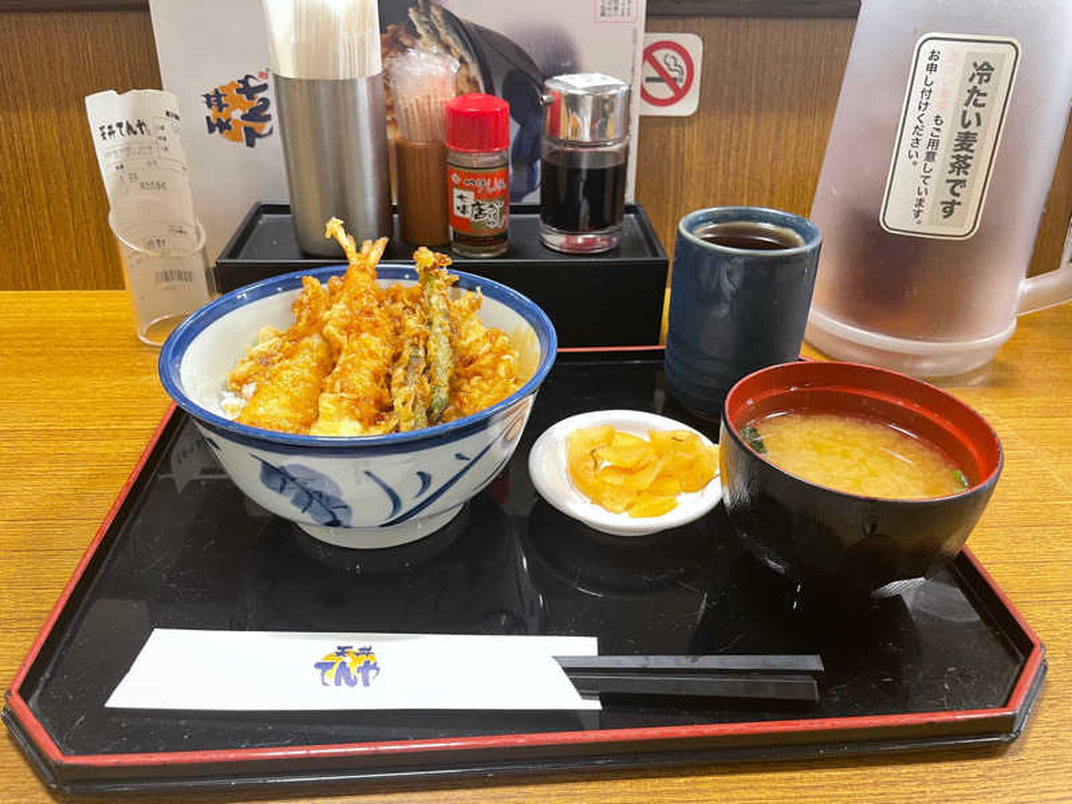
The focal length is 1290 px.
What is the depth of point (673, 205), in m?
0.792
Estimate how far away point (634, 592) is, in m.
0.508
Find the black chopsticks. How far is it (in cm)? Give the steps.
Position in the image: (696, 676)
Edge pixels: (562, 667), (814, 678)
Span in the image = sqrt((814 - 562)^2 + (678 - 667)^2) = 252 px
Real span ≈ 9.0 cm
Distance from the camera = focal length * real span / span in the image = 1290 * 9.0 / 252 = 46.1 cm
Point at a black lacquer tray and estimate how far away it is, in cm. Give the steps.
Position in the image: (525, 265)
Edge pixels: (228, 245), (662, 290)
Span in the image = sqrt((662 - 228)^2 + (290 - 245)^2) = 436 px
Real span ≈ 23.0 cm
Distance from the camera = focal length * real span / span in the image = 1290 * 23.0 / 436 = 68.1 cm
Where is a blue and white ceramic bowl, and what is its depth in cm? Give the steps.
Position in the image: (353, 466)
Edge pixels: (165, 389), (516, 445)
Span in the image = sqrt((516 - 165)^2 + (445 - 389)^2) = 355 px
Real span ≈ 13.5 cm
Distance from the camera = focal length * real span / span in the image = 1290 * 13.5 / 355 = 49.1 cm
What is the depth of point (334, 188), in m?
0.652
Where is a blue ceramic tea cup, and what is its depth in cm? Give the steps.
Position in the image: (736, 298)
Edge pixels: (690, 408), (773, 209)
Span in the image = sqrt((773 - 690)^2 + (408 - 209)^2) = 216 px
Real span ≈ 10.2 cm
Distance from the camera = focal length * real span / span in the image = 1290 * 10.2 / 216 = 60.9 cm
